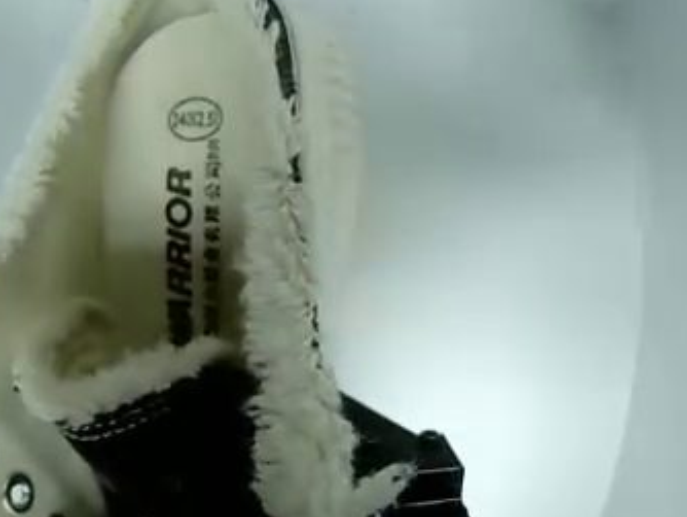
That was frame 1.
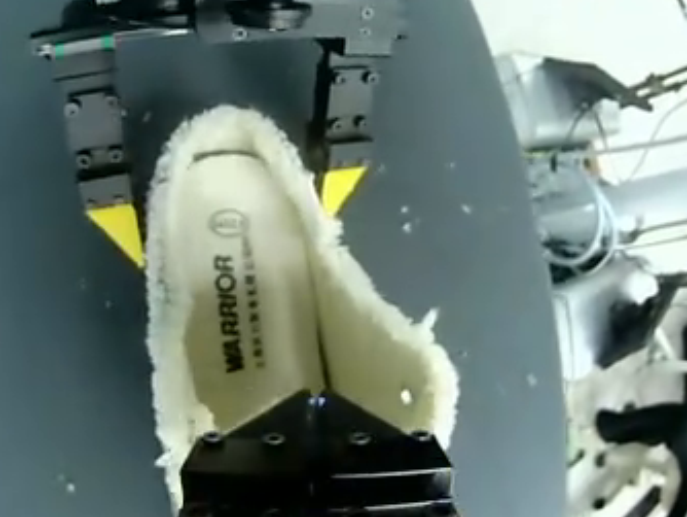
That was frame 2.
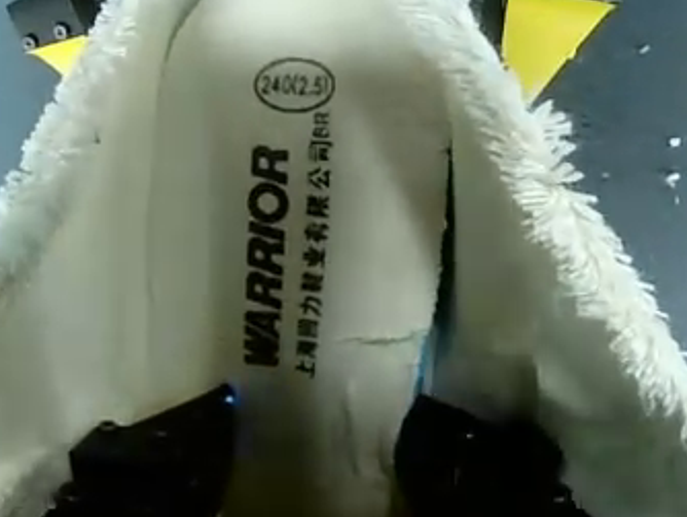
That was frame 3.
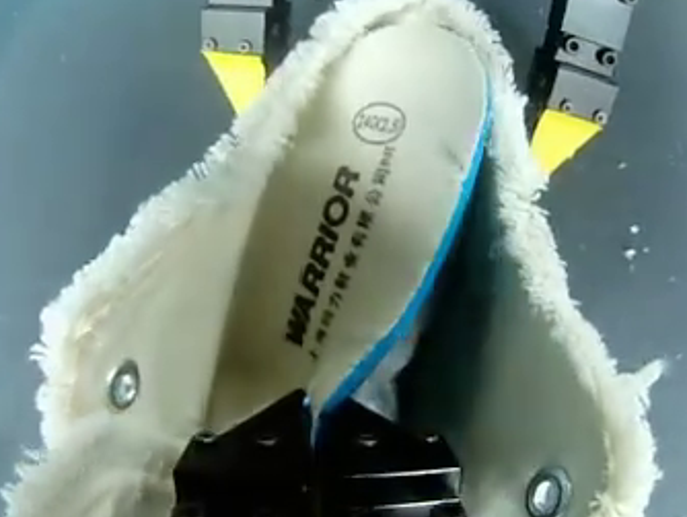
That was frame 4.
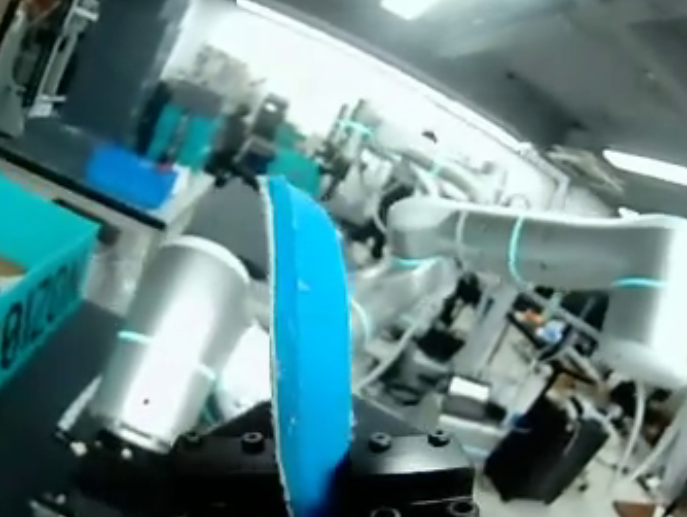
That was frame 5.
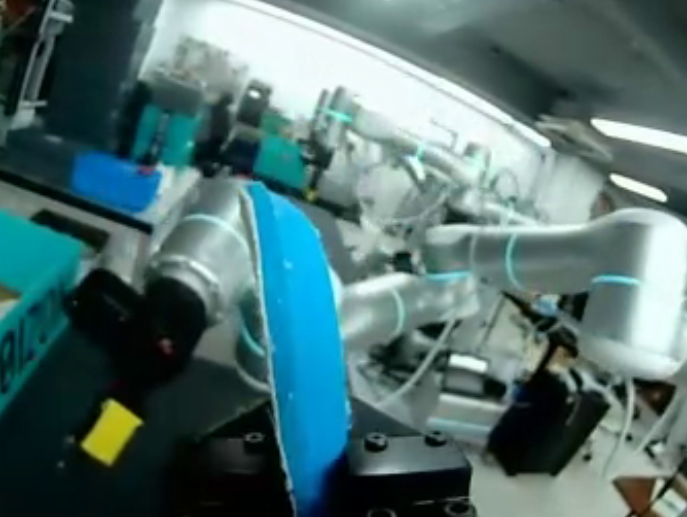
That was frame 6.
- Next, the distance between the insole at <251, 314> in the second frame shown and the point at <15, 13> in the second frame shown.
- 21.7 cm
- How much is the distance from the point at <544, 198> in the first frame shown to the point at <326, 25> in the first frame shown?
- 12.8 cm
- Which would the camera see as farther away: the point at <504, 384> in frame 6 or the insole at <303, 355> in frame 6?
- The point at <504, 384> in frame 6
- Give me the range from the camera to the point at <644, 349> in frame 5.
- 37.9 cm
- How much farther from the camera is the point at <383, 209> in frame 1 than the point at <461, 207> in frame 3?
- 10.0 cm
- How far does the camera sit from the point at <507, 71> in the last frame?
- 460.6 cm
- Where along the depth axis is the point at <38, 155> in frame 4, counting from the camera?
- 17.2 cm
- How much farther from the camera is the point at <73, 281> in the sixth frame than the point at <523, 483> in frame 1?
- 45.9 cm
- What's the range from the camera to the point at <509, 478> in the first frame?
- 19.1 cm
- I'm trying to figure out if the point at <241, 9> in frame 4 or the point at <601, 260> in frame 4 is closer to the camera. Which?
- The point at <241, 9> in frame 4
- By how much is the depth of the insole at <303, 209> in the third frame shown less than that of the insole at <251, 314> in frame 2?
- 9.4 cm
